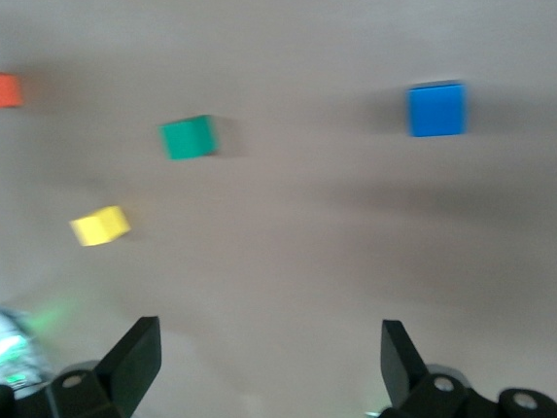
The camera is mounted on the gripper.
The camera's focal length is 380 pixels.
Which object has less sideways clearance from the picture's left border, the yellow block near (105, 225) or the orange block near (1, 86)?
the orange block
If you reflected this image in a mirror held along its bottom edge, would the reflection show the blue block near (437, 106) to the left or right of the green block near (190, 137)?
right
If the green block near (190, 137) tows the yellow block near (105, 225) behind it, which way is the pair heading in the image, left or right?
right
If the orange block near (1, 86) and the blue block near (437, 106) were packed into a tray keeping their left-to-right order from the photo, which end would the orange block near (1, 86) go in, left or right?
left
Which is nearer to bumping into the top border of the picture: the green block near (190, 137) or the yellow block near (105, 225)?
the green block
